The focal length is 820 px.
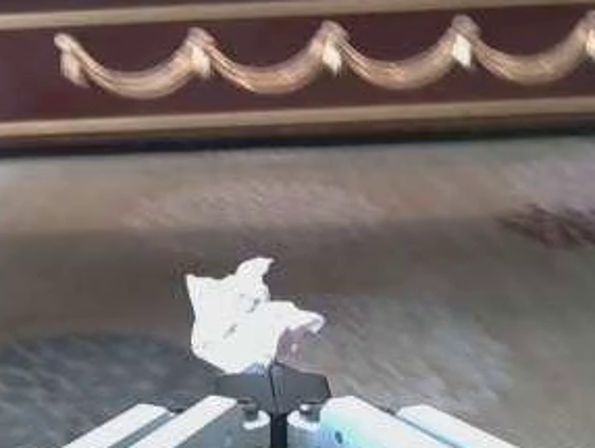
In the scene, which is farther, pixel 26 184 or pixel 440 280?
pixel 26 184

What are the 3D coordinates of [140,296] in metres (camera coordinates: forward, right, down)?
(1.106, -0.216, 0.100)

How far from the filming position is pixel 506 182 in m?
1.600

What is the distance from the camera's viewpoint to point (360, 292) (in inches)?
43.71

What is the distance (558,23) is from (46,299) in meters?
0.749

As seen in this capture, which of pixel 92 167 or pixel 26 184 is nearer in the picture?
pixel 26 184

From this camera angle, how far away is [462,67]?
687mm

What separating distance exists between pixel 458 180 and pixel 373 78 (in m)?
0.974

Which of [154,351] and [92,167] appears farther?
[92,167]

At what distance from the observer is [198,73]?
0.672 metres

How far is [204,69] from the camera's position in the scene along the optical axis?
2.203 ft

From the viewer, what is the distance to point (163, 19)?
65.4cm

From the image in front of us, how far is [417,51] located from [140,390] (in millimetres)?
462

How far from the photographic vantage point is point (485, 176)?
163.6 centimetres

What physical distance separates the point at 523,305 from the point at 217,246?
0.474 metres

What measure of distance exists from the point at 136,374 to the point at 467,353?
373mm

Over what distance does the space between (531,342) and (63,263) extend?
2.255ft

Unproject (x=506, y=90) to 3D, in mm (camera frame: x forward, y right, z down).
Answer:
(696, 174, -112)

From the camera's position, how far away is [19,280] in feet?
3.834

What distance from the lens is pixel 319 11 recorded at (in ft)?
2.169

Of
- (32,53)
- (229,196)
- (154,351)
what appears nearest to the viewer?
(32,53)

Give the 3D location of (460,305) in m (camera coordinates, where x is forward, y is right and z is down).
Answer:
(1.061, 0.206, 0.103)

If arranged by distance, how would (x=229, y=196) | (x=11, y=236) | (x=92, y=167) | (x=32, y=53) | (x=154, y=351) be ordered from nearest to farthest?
(x=32, y=53) < (x=154, y=351) < (x=11, y=236) < (x=229, y=196) < (x=92, y=167)
